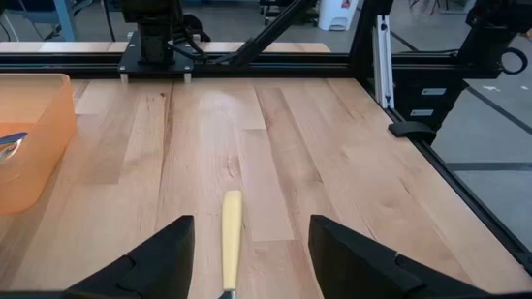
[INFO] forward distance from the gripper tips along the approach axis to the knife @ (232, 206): 19cm
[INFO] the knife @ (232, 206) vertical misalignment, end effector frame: down: 8cm
